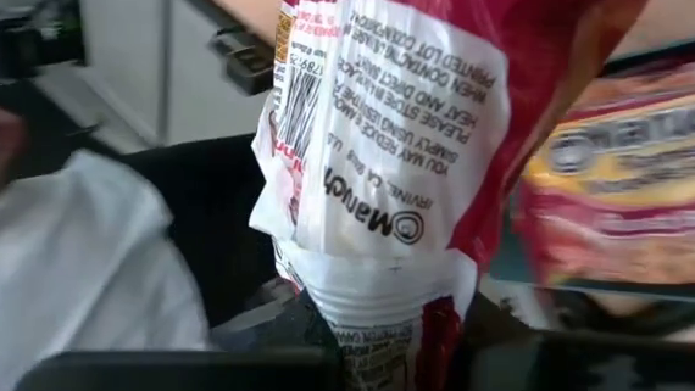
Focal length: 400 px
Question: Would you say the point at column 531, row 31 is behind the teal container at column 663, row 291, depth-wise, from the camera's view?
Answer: No

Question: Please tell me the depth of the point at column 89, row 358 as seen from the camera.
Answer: 3.4 centimeters

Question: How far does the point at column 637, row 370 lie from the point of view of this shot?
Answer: 3.6 centimeters

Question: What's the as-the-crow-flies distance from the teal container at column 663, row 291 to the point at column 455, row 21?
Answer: 21.1 centimeters

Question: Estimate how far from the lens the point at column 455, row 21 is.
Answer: 6.3 centimeters

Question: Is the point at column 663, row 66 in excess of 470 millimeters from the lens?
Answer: No

